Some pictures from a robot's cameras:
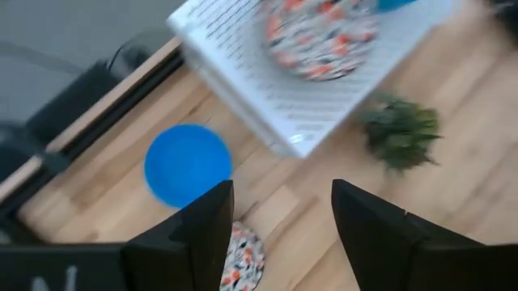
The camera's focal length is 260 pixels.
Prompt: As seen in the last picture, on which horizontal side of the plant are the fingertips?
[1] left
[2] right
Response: 1

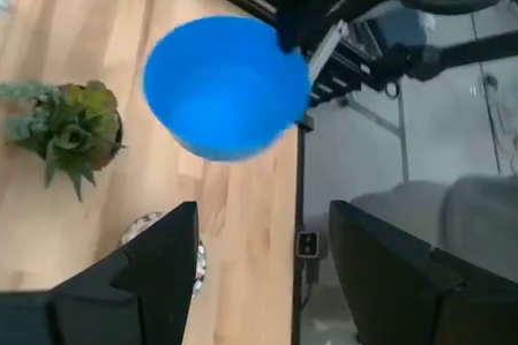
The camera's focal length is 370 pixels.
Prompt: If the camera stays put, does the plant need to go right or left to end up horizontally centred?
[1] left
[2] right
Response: 2

